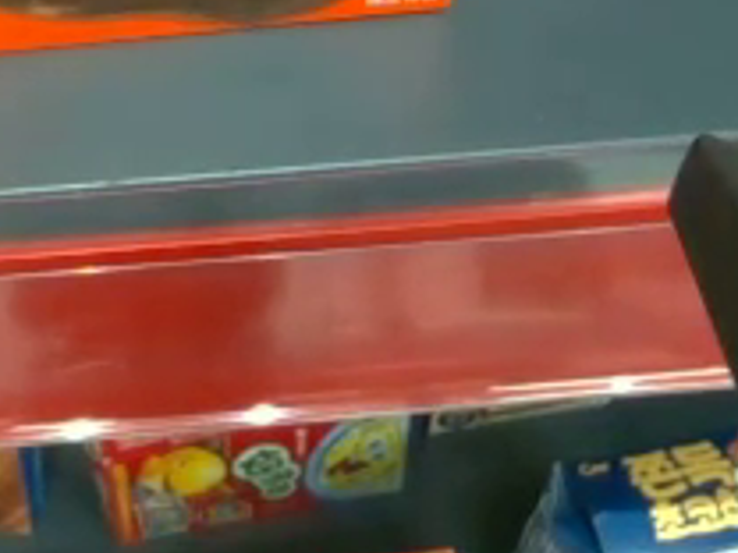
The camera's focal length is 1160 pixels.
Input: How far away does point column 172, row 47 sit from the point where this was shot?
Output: approx. 21.6 centimetres
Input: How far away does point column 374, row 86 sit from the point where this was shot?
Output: approx. 21.6 centimetres
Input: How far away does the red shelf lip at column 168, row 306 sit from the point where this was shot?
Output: approx. 19.9 centimetres
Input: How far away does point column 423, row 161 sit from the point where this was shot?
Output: approx. 20.6 centimetres
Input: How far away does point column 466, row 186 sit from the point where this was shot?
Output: approx. 20.7 centimetres
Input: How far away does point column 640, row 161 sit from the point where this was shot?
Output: approx. 21.3 centimetres
